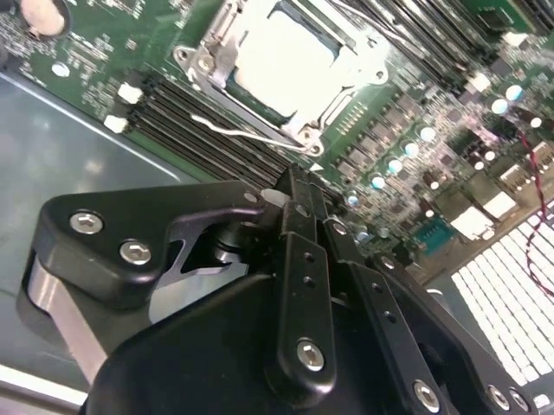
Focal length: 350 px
distance camera the spot at pixel x=402, y=285
In cm, please.
Answer: 10.6
Distance of the spot at pixel x=323, y=315 from the lens? In cm, please.
Answer: 7.4
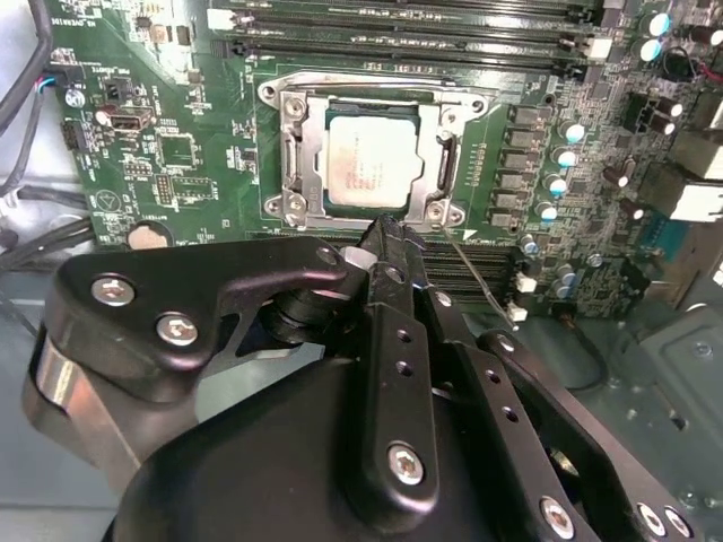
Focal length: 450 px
distance camera the spot at pixel x=580, y=89
In cm, please.
Answer: 19.8
Distance of the spot at pixel x=73, y=250 from the lens? In cm, please.
Answer: 25.9
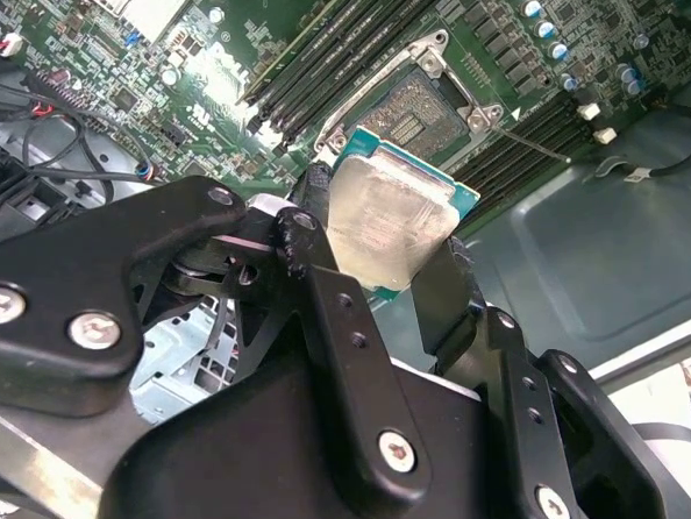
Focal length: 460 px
distance camera the spot at pixel x=208, y=253
In cm, please.
Answer: 10.1
Distance of the spot at pixel x=443, y=19 from the lens? In cm, please.
Answer: 24.8
